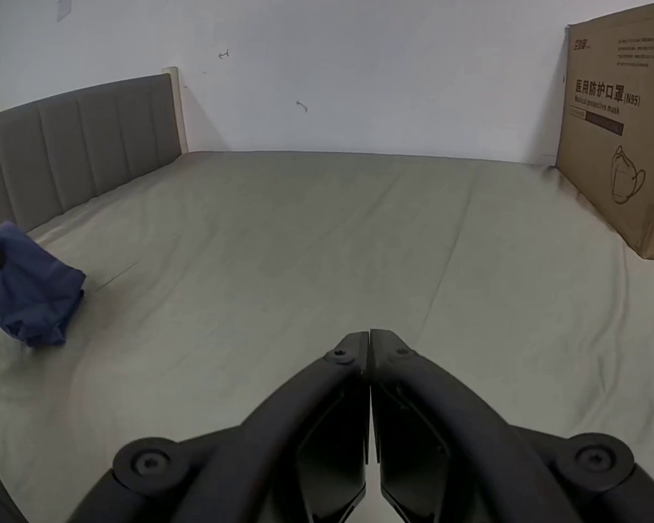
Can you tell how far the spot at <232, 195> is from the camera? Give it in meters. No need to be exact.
0.77 m

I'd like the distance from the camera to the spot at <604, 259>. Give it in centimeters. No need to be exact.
41 cm

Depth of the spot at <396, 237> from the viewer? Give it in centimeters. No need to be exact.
55 cm

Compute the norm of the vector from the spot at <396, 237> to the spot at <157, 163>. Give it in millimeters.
1056 mm

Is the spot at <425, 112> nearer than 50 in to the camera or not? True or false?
true

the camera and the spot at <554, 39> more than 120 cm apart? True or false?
false

